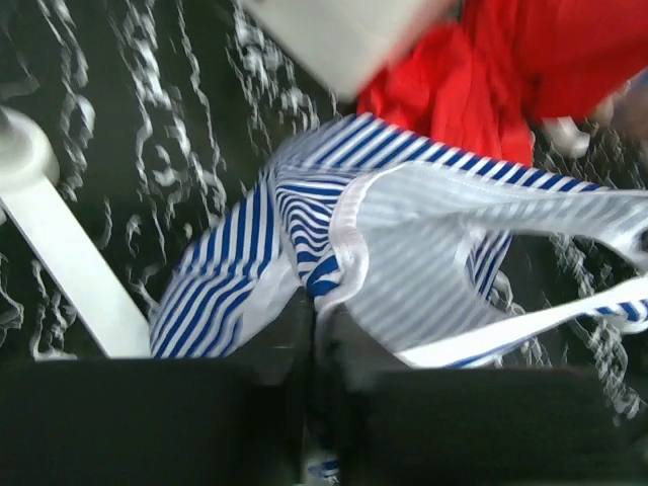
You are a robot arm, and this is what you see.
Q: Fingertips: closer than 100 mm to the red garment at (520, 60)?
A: Nope.
